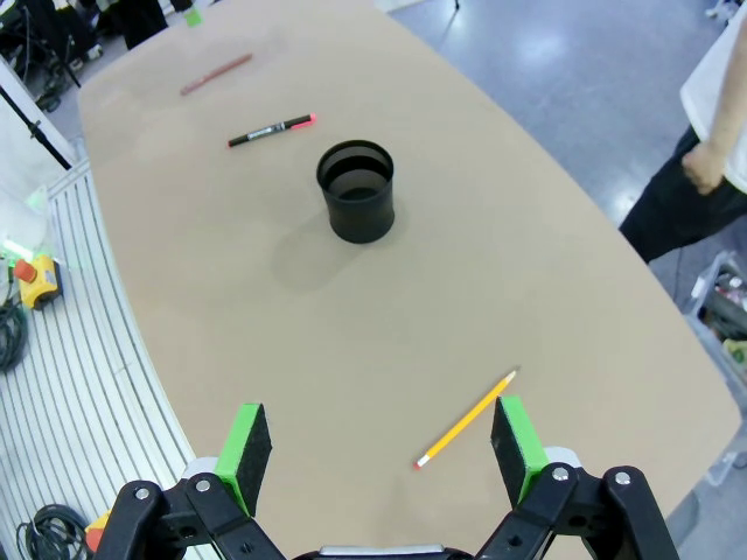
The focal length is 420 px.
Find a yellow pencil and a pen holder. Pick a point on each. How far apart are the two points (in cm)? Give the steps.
Yellow pencil: pixel (504, 384), depth ≈ 44.5 cm
Pen holder: pixel (356, 168), depth ≈ 49.2 cm
Difference across the image ≈ 29.9 cm
Depth difference = 49.2 - 44.5 = 4.7 cm
Total distance = √(difference across the image² + depth difference²) = √(29.9² + 4.7²) = 30.3 cm
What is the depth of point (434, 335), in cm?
47.4
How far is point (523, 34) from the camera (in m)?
1.98
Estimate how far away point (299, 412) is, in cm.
45.1
